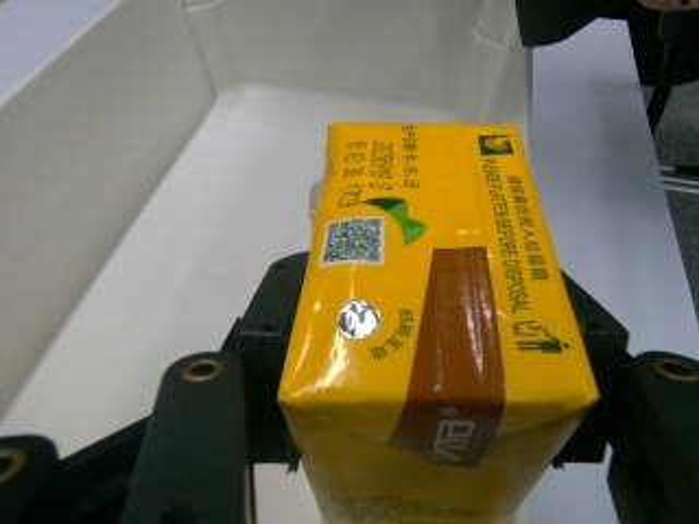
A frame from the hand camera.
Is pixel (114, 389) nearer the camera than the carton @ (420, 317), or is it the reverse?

the carton @ (420, 317)

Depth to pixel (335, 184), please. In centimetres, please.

8.8 centimetres

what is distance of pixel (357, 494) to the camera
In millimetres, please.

85 millimetres

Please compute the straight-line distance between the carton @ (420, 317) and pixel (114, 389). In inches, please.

6.5 inches

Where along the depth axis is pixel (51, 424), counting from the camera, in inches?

7.2 inches

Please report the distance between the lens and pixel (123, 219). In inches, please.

9.3 inches

